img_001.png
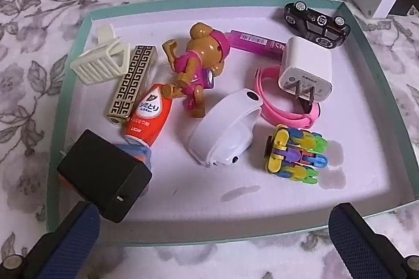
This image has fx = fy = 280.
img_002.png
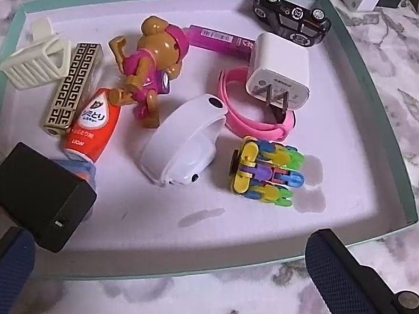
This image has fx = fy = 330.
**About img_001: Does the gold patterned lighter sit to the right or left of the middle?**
left

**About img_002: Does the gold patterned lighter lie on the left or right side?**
left

